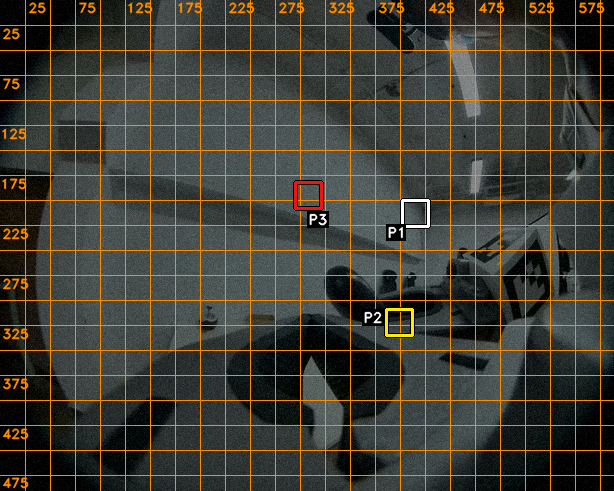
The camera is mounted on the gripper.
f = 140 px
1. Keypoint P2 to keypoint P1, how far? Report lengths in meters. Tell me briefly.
A string stretched from keypoint P2 to keypoint P1 would measure 3.983 meters.
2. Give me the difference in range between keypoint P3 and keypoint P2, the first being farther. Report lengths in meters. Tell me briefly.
Behind keypoint P2, at a greater camera distance, sits keypoint P3, by 0.952 meters.
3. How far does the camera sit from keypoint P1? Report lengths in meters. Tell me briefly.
The range from the camera to keypoint P1 is 3.033 meters.
